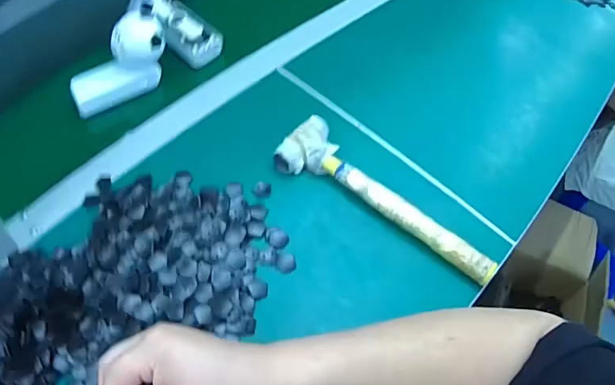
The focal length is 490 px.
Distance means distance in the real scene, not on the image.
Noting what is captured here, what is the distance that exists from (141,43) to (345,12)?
11.69 inches

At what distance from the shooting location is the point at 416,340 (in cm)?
33.5

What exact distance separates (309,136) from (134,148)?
0.196 meters

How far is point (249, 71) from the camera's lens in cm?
59.4

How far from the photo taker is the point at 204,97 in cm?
57.2

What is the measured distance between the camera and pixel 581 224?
42.13 inches

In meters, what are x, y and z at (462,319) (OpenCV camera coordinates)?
(0.119, 0.097, 0.354)

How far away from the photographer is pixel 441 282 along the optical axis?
17.59 inches

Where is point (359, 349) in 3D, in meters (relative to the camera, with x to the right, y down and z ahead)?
(0.035, 0.106, 0.321)

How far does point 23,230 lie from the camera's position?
0.449 m

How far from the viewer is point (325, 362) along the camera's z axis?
0.310 metres

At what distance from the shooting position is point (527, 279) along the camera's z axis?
43.97 inches

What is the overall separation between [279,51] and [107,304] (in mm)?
378

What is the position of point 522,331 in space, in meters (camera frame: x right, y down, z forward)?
(0.172, 0.111, 0.353)

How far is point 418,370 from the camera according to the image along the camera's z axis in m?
0.324
